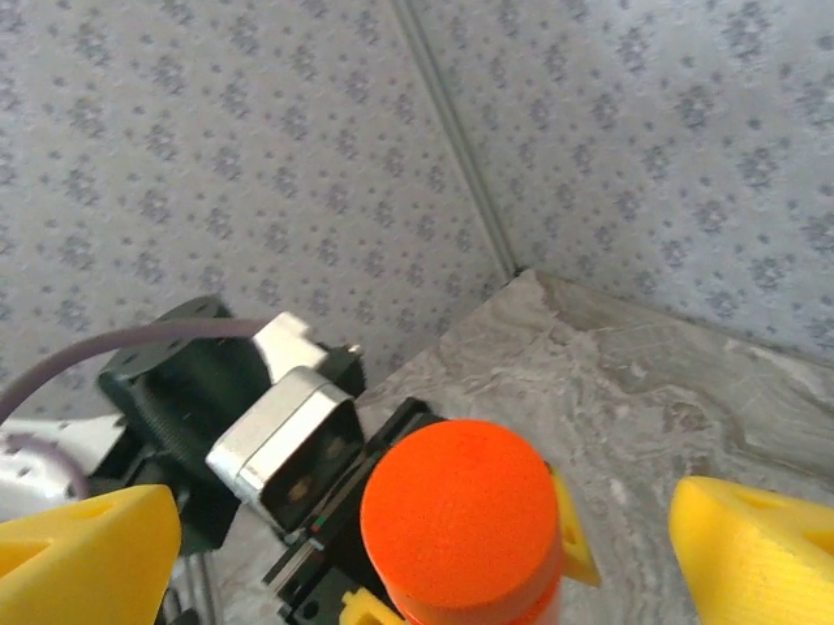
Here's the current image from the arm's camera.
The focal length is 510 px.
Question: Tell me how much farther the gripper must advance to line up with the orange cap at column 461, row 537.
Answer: Something like 0.014 metres.

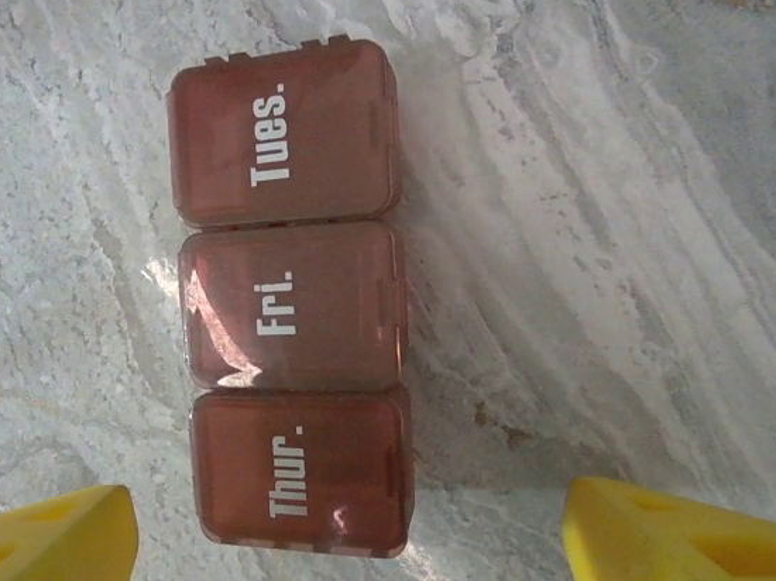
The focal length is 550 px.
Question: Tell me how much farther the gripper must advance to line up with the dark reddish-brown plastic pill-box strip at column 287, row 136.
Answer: Something like 0.027 metres.

